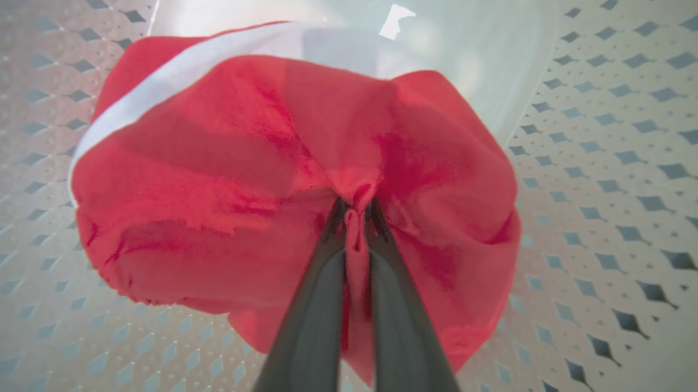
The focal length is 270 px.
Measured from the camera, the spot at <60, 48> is 0.09 m away.
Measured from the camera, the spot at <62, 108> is 0.10 m away.
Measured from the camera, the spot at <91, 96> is 0.11 m away.
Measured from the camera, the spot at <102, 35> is 0.11 m away.
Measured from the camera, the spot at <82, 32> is 0.10 m away.
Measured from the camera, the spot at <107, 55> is 0.11 m away.
